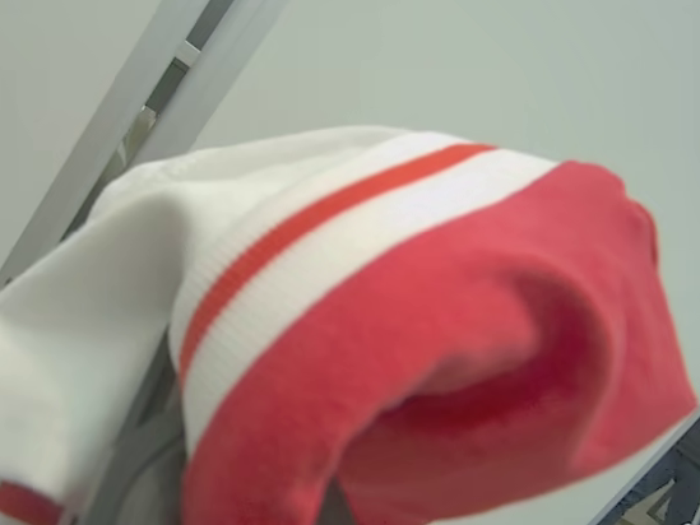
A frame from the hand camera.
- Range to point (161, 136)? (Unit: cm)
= 52.8
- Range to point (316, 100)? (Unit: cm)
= 56.9
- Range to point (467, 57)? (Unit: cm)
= 61.9
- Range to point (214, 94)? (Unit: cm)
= 52.8
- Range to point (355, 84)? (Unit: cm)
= 57.8
